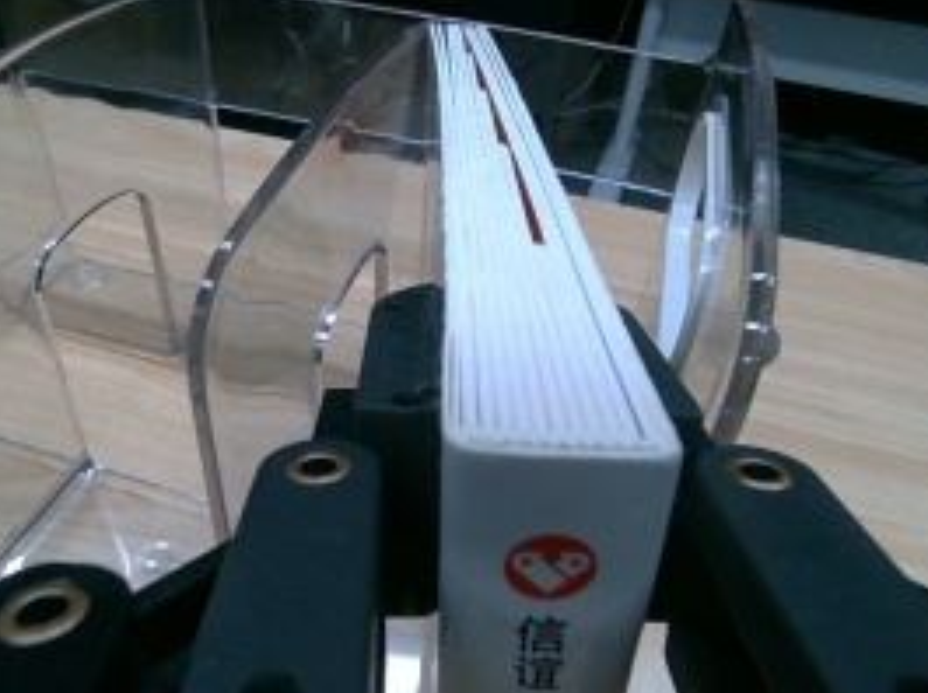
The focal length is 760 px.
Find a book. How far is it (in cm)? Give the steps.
Location: (551, 414)
Edges: (441, 387), (654, 386)
Span in pixels = √((654 − 441)² + (387 − 386)²) = 213 px
Real span ≈ 1.9 cm
Distance from the camera = focal length × real span ÷ span in pixels = 760 × 1.9 ÷ 213 = 6.8 cm
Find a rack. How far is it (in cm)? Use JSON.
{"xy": [5, 313], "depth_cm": 19.2}
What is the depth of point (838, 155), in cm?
181.5
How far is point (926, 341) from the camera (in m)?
0.315
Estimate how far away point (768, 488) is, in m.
0.070
